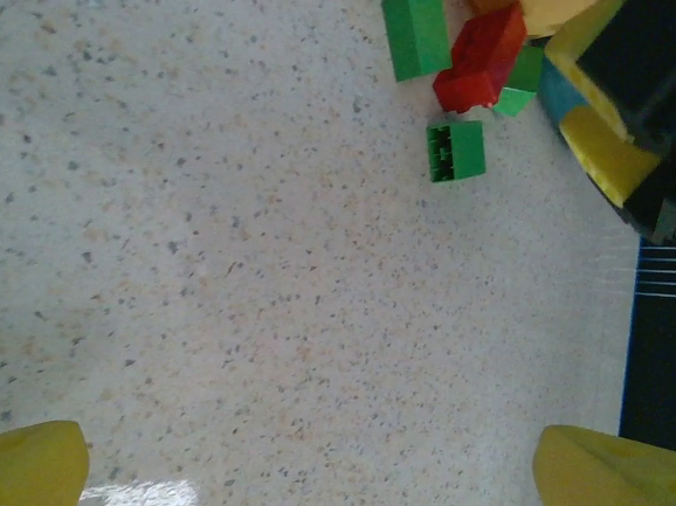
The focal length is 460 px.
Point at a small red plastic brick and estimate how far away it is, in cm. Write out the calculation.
Position in the image: (485, 49)
Edge pixels: (455, 43), (510, 72)
Size in pixels = √((510 - 455)² + (72 - 43)²) = 62 px
Physical size ≈ 3.5 cm
Depth = focal length × physical size / size in pixels = 460 × 3.5 / 62 = 26.0 cm
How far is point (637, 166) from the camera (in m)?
0.242
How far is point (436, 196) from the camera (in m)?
0.267
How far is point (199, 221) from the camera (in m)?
0.159
